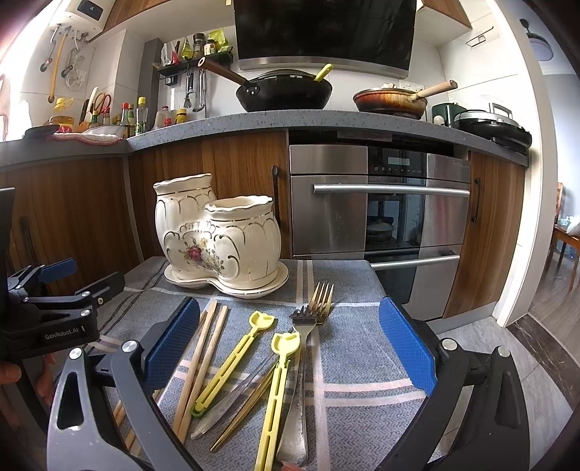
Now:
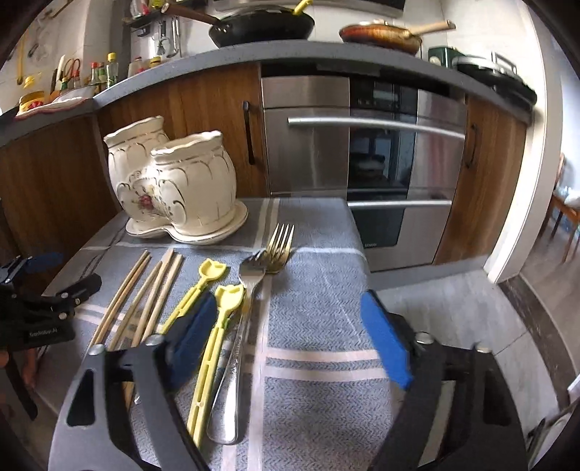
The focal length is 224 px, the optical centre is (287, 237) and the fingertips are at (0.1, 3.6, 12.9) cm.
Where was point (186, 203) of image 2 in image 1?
[241, 259]
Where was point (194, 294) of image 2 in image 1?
[248, 341]
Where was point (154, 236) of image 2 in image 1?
[196, 286]
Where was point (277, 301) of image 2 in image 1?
[327, 346]
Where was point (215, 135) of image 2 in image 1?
[267, 200]
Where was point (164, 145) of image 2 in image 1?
[215, 201]
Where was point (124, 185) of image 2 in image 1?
[173, 234]
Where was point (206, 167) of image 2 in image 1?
[261, 229]
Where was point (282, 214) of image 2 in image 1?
[316, 274]
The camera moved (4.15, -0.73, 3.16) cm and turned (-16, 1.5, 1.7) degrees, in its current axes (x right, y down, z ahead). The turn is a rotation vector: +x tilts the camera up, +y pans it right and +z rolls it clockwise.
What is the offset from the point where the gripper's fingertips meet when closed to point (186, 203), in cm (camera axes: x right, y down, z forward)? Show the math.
In image 1: (241, 259)
Lens distortion: too large to triangulate
Depth ≈ 19.7 cm
Right of the camera ≈ -9.6 cm
Down from the camera ≈ -3.3 cm
From the fingertips = (right, down, depth) - fingertips = (-9.6, -3.3, 19.7) - (0.1, 3.6, 12.9) = (-9.7, -6.9, 6.8) cm
Between the fingers? no
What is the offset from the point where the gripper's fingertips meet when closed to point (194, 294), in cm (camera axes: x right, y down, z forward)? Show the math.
In image 1: (248, 341)
Lens distortion: too large to triangulate
Depth ≈ 17.7 cm
Right of the camera ≈ -8.0 cm
Down from the camera ≈ 4.9 cm
From the fingertips = (right, down, depth) - fingertips = (-8.0, 4.9, 17.7) - (0.1, 3.6, 12.9) = (-8.1, 1.3, 4.8) cm
Between the fingers? no
